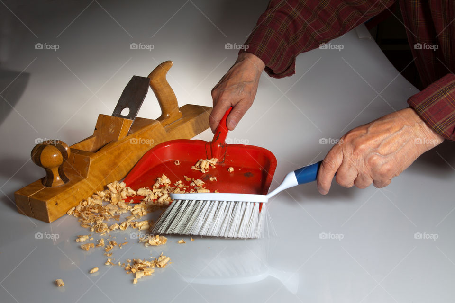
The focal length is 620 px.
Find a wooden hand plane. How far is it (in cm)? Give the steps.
Pixel: (108, 147)
Edge pixels: (18, 210), (207, 106)
Apparent size = √((207 − 18)² + (210 − 106)²) = 216 px
Physical size ≈ 32.2 cm
Distance = focal length × physical size ÷ apparent size = 620 × 32.2 ÷ 216 = 92.4 cm
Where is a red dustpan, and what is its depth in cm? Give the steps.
Pixel: (193, 151)
Edge pixels: (135, 165), (276, 165)
Apparent size = 276 − 135 = 141 px
Physical size ≈ 21.8 cm
Distance = focal length × physical size ÷ apparent size = 620 × 21.8 ÷ 141 = 95.9 cm
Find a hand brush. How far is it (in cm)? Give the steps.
Pixel: (226, 210)
Edge pixels: (152, 231), (315, 179)
Apparent size = √((315 − 152)² + (231 − 179)²) = 171 px
Physical size ≈ 22.1 cm
Distance = focal length × physical size ÷ apparent size = 620 × 22.1 ÷ 171 = 80.1 cm
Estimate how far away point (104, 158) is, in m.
0.902
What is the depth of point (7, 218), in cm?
84.7
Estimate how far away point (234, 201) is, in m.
0.814
